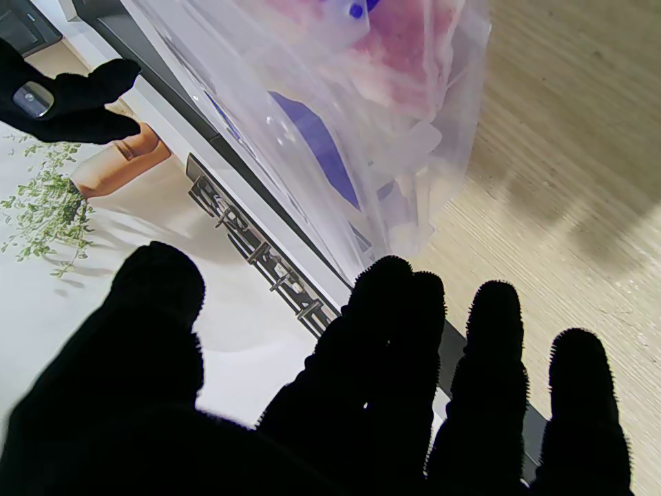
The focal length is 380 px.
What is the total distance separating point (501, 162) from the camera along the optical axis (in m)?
0.14

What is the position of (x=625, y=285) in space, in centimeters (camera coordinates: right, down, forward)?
(10.8, 1.4, 13.4)

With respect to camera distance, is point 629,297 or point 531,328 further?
point 531,328

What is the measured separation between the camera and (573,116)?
10.9 cm

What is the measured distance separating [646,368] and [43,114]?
0.31 meters

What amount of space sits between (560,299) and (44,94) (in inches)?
10.81

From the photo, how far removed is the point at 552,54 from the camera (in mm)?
102

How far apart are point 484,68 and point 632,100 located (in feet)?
0.15

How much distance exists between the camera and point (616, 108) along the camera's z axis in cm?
9.8

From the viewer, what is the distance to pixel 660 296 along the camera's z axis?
12.5 centimetres

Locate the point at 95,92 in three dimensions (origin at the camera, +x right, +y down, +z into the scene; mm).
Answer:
(-147, -97, 238)

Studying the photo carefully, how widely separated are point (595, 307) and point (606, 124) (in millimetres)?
87

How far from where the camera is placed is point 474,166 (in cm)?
16.0

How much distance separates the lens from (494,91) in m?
0.13

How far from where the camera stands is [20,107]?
193mm

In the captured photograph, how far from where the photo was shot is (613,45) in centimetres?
8.8

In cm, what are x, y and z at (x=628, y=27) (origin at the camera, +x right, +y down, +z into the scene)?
(6.7, -5.0, 8.2)

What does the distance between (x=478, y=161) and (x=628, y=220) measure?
0.191ft
